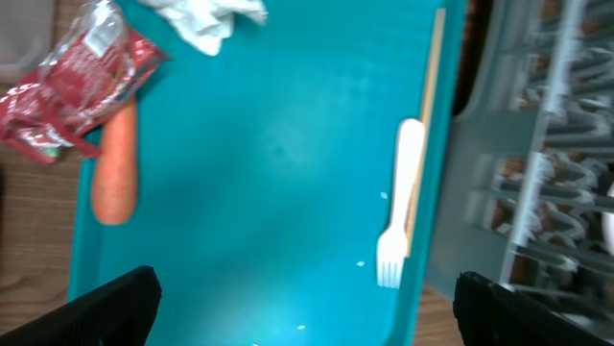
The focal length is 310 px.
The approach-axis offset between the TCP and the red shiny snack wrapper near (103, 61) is 15 centimetres.
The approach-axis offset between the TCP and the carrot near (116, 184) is 14 centimetres.
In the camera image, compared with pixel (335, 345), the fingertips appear higher.
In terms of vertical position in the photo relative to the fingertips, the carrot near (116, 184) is further up.
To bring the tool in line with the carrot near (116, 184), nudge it left.
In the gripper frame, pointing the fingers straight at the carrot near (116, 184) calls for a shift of 14 centimetres left and 4 centimetres down.
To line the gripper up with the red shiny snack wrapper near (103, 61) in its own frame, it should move 14 centimetres left and 5 centimetres up.
